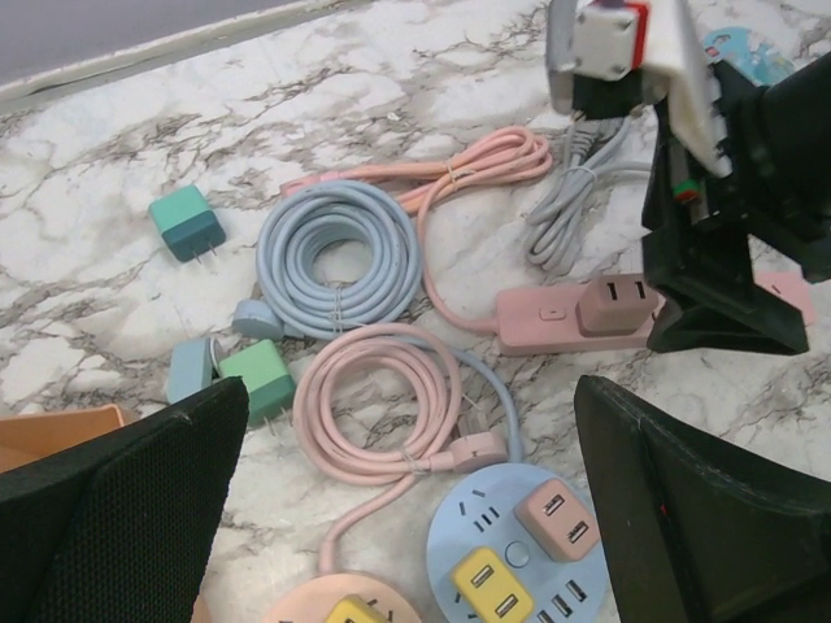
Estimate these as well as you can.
### If the round blue socket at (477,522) and the teal plug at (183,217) are sorted by x with reverse=False, which ends up last, the teal plug or the round blue socket?
the round blue socket

### A mislabeled point sits on the teal plug although it was supposed to mark the round blue socket. Is the mistake an offset to the left or right?
left

### Reading the picture downward from its upper edge, which comes last, the pink power strip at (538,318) or the teal plug?
the pink power strip

